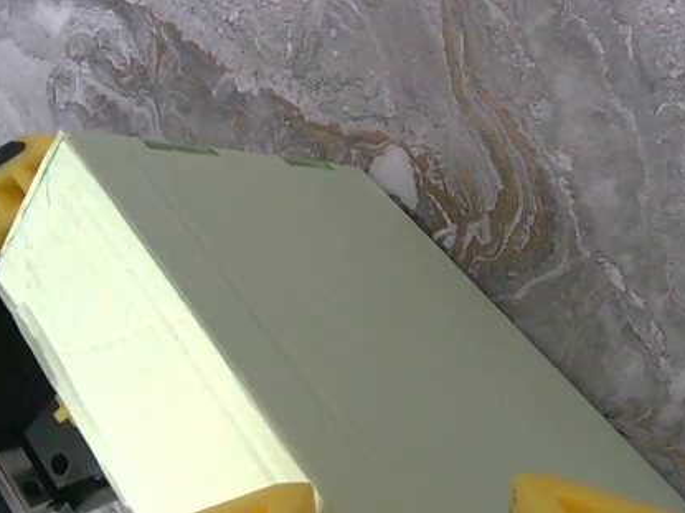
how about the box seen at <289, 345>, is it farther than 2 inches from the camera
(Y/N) Y
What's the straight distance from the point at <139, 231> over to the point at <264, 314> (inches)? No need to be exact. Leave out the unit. 1
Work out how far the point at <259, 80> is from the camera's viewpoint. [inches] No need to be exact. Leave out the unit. 10
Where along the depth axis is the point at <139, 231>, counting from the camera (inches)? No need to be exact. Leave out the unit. 5
